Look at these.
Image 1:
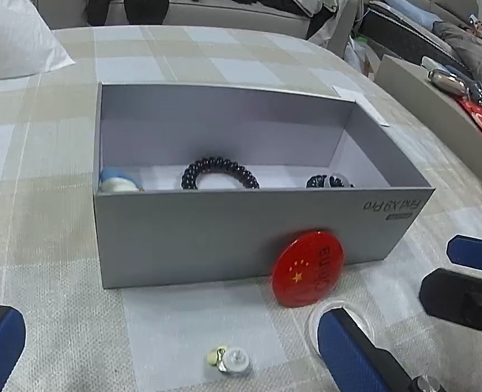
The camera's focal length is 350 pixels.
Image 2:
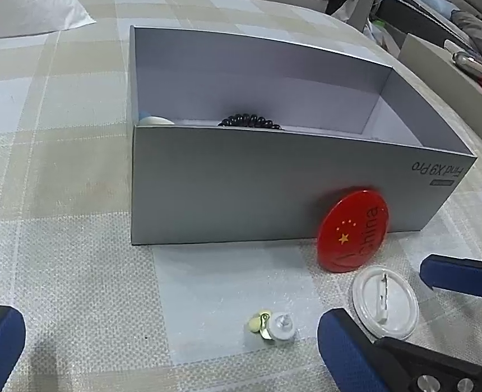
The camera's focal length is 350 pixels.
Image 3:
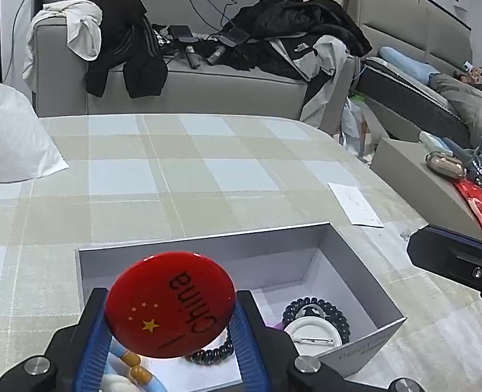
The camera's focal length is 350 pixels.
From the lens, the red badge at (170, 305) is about 10 cm away.
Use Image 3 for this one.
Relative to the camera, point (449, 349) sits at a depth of 25 cm.
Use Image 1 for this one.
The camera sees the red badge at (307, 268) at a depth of 17 cm.
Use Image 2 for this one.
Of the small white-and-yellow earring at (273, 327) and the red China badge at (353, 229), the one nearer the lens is the small white-and-yellow earring.
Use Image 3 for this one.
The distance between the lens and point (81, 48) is 96 cm.
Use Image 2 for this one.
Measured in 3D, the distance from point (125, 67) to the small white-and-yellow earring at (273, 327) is 23 cm.
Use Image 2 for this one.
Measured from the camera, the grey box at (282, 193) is 14 cm away.
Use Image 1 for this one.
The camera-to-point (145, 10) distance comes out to 103 cm.
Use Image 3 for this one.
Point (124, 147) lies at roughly 42 cm from the camera.
